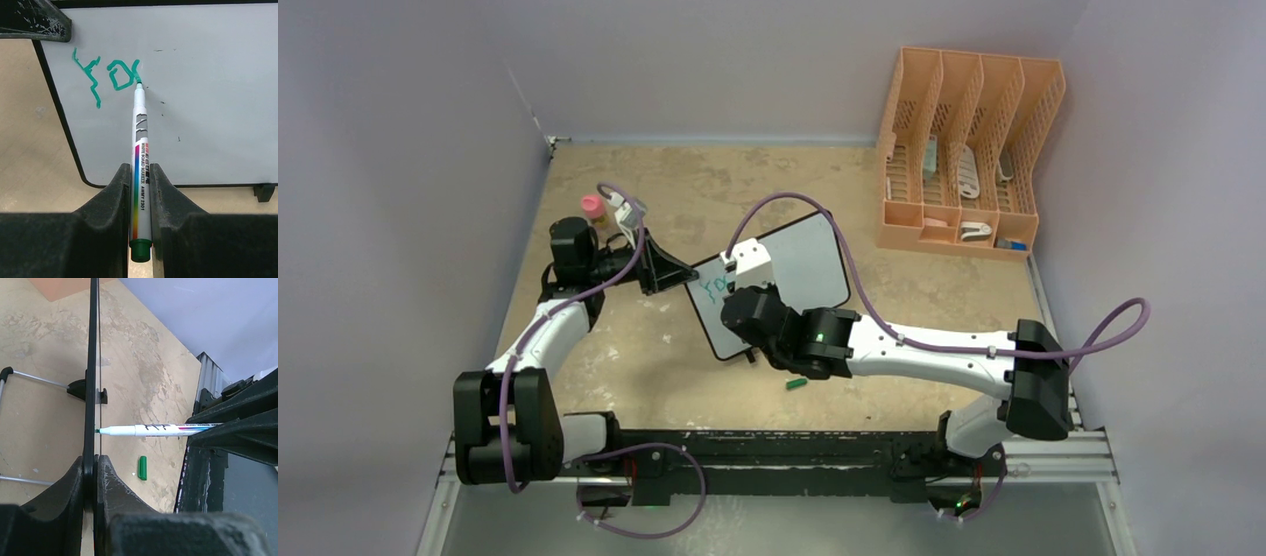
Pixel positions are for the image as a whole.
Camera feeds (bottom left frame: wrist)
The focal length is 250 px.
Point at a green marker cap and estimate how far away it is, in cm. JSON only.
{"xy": [142, 467], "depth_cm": 41.9}
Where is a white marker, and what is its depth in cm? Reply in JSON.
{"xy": [154, 430], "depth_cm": 20.4}
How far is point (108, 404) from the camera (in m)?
0.449
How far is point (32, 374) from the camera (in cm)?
38.0
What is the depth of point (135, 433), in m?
0.205
